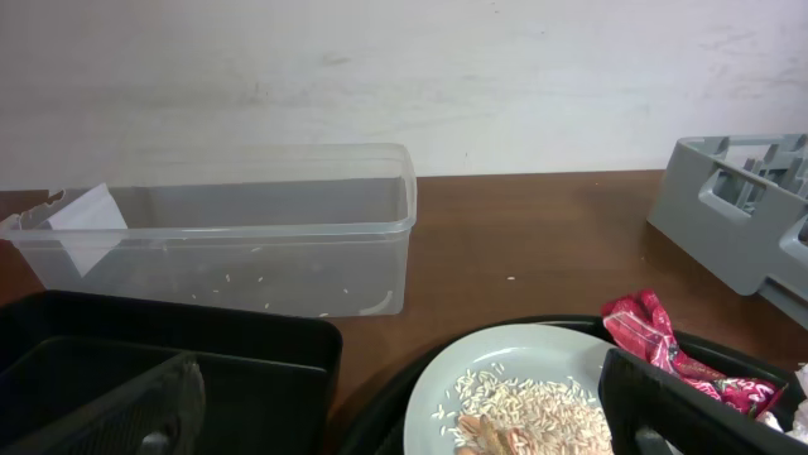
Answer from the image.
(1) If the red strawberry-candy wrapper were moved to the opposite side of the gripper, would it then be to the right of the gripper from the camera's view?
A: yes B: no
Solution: B
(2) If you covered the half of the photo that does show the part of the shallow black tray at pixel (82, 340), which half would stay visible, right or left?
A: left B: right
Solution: B
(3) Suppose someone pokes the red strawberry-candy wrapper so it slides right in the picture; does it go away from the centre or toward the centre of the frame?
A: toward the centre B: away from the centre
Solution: B
